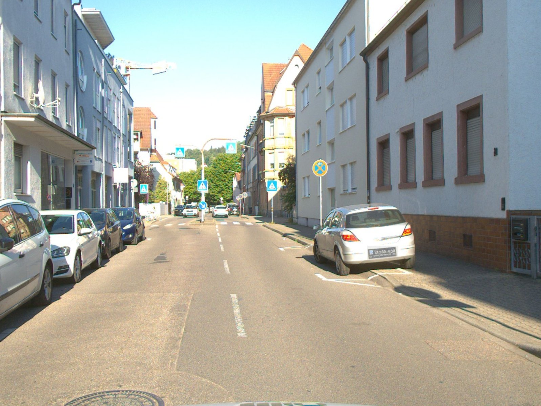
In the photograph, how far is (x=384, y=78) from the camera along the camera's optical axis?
19.8 m

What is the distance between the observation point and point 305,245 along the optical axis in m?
21.2

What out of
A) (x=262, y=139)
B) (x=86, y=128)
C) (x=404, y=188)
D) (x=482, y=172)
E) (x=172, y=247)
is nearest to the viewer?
(x=482, y=172)

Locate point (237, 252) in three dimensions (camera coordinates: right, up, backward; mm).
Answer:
(-1086, -1554, -17809)

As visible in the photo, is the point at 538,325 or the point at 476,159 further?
the point at 476,159

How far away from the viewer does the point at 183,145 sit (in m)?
47.1

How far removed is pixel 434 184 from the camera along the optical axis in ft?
49.1

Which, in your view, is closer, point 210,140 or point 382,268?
point 382,268

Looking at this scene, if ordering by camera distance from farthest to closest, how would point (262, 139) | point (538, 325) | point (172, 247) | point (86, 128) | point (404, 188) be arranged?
point (262, 139), point (86, 128), point (172, 247), point (404, 188), point (538, 325)

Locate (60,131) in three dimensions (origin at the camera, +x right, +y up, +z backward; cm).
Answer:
(-789, 254, -2029)

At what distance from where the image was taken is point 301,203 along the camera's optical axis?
37755 mm

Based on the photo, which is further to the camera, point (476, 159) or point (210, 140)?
point (210, 140)

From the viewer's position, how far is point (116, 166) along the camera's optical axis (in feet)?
127

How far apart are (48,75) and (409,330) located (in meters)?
19.7

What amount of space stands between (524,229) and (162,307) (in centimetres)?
705

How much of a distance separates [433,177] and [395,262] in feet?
10.4

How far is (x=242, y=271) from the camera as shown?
505 inches

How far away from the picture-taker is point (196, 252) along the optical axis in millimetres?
17812

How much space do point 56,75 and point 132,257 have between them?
1065cm

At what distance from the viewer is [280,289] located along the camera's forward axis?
10.0 metres

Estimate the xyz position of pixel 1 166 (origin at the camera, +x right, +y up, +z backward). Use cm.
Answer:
(-848, 108, -1698)

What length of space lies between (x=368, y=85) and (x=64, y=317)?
15921 mm

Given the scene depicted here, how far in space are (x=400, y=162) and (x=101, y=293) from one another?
11.0 meters
